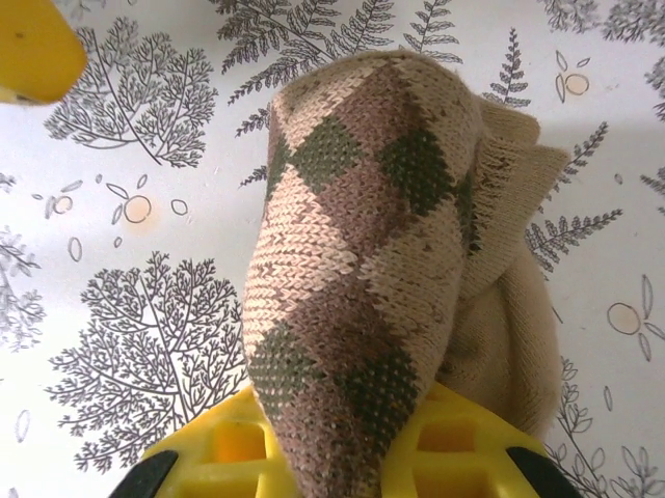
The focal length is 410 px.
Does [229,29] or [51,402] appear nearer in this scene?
[51,402]

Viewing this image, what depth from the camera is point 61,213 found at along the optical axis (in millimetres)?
129

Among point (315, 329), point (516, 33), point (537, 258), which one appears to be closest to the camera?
point (315, 329)

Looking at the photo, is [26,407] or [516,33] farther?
[516,33]

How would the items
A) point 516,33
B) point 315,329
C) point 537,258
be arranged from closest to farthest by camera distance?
point 315,329 → point 537,258 → point 516,33

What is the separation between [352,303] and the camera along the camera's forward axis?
0.061 m

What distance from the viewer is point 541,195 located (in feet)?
0.300

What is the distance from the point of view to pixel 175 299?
0.119 metres

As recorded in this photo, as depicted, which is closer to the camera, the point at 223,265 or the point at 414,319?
the point at 414,319

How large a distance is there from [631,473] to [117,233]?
0.507 ft

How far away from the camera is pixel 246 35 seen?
0.142 m

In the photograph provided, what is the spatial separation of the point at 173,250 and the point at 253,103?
5.5cm

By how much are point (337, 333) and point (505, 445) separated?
0.106 ft

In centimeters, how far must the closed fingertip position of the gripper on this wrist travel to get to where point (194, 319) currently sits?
5.0

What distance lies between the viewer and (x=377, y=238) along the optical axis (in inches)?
2.49

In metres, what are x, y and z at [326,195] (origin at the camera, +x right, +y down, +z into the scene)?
(-0.001, -0.009, 0.067)

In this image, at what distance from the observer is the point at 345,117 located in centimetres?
7.0

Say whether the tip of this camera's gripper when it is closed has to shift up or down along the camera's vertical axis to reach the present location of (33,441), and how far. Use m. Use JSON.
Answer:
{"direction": "down", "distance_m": 0.018}

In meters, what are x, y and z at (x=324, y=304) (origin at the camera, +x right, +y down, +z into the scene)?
(-0.002, 0.008, 0.062)

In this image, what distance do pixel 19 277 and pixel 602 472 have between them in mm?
172

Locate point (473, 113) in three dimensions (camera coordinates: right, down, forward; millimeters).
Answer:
(26, -25, 76)

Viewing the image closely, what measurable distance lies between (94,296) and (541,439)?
0.130 meters

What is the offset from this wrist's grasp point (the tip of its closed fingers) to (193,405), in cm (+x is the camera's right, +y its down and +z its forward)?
(-4.0, 0.7, 1.7)

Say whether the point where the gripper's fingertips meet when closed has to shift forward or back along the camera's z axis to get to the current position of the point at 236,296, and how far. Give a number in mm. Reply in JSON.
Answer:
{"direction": "forward", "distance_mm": 24}

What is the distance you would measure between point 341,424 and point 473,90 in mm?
114

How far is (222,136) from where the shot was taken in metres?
0.132

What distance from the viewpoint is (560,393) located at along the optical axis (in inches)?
3.97
